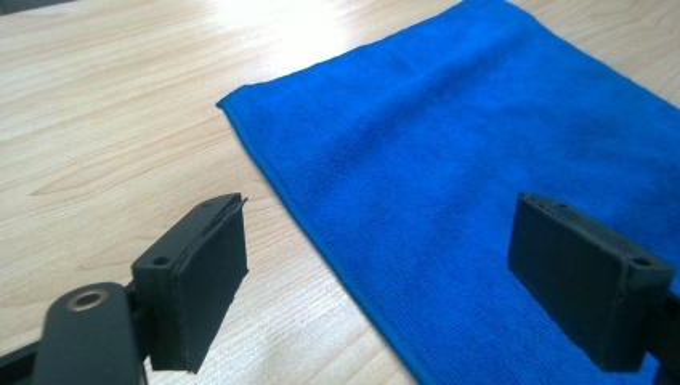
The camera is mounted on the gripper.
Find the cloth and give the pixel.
(481, 121)
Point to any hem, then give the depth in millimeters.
(321, 233), 184 mm
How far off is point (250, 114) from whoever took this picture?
~226 mm
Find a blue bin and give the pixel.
not in frame
